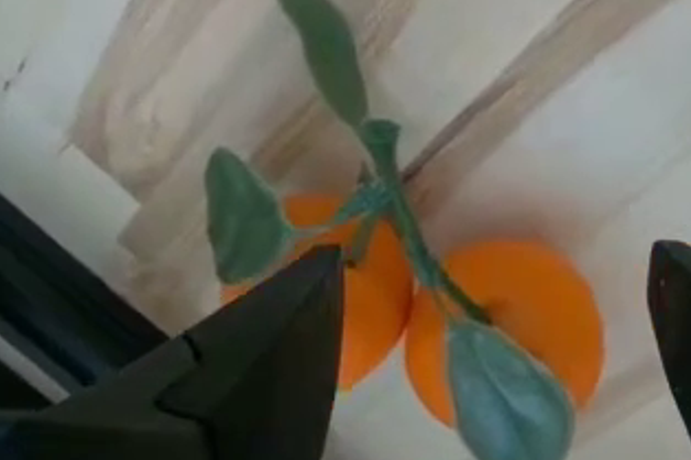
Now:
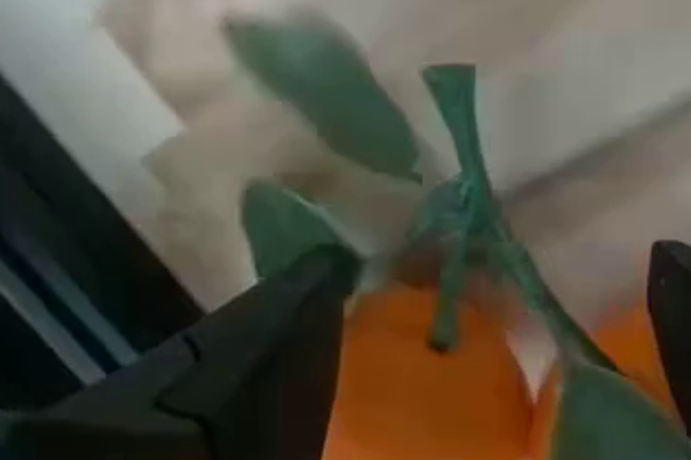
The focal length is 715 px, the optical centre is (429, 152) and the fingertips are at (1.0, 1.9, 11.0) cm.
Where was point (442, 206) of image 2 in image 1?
[363, 199]
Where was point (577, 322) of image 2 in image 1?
[455, 283]
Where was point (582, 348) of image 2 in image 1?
[463, 307]
